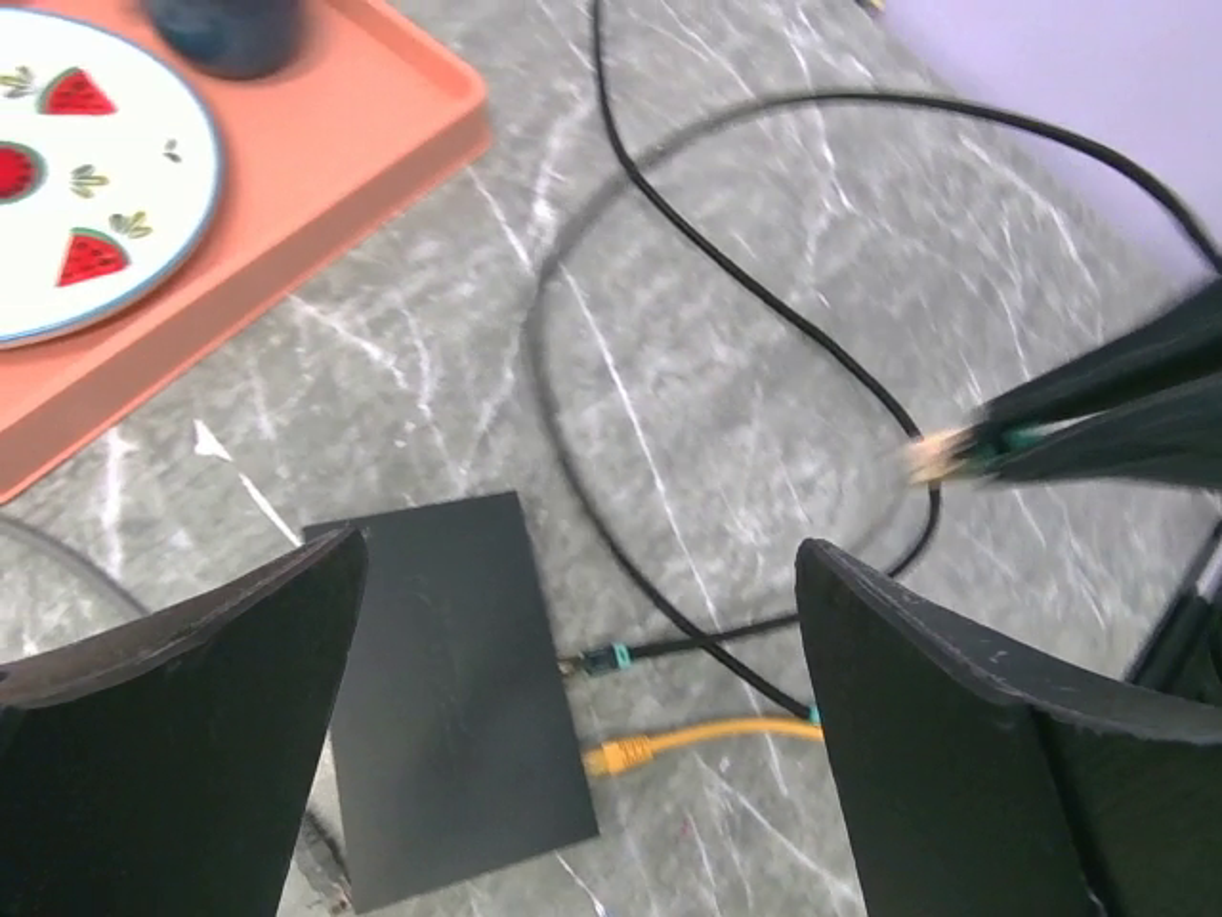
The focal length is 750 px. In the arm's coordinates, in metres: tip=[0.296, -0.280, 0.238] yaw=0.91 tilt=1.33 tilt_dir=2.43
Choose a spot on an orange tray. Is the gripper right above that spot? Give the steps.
Orange tray: pixel (337, 142)
Spot straight below the gripper: (497, 693)
Error right in the image ≈ -0.117 m
Error up in the image ≈ 0.299 m
Image right, in the arm's axes = (cos(yaw), sin(yaw)) = (cos(0.91), sin(0.91)) = (0.614, 0.790)
Image up, in the arm's axes = (-sin(yaw), cos(yaw)) = (-0.790, 0.614)
Move = error right × image right + error up × image up = -0.117 × (0.614, 0.790) + 0.299 × (-0.790, 0.614) = (-0.308, 0.091) m
New position = tip + move = (0.296, -0.280) + (-0.308, 0.091) = (-0.012, -0.189) m
Length of the move = √((-0.308)² + 0.091²) = 0.321 m
Lined up (within 0.02 m)? 0.321 ≥ 0.02, so no
